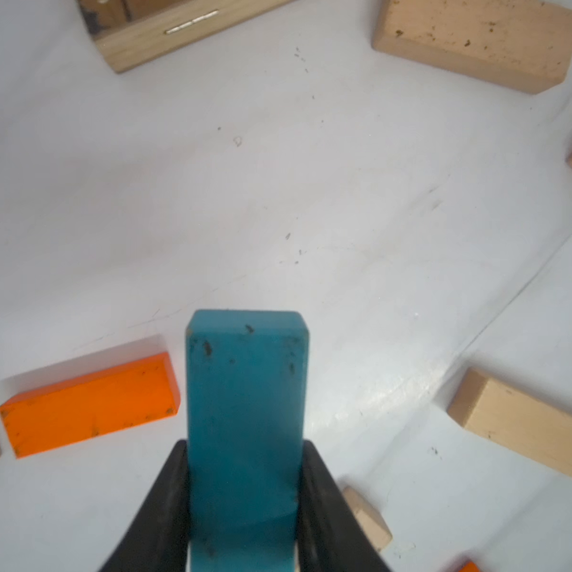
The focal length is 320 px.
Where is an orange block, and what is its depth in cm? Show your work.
Location: (126, 396)
Endpoints: (6, 429), (175, 382)
Span in pixels = sqrt((175 - 6)**2 + (429 - 382)**2) = 175 px
Real span ~ 9.0 cm
Depth = focal length * real span / span in pixels = 320 * 9.0 / 175 = 16.5 cm
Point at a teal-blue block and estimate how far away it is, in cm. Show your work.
Location: (246, 348)
Endpoints: (188, 440), (302, 440)
Span in pixels = 302 - 188 = 114 px
Real span ~ 2.8 cm
Depth = focal length * real span / span in pixels = 320 * 2.8 / 114 = 7.9 cm
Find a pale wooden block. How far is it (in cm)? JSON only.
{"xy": [507, 42], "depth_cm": 14.4}
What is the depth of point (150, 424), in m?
0.182
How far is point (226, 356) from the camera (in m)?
0.077
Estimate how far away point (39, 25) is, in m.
0.153
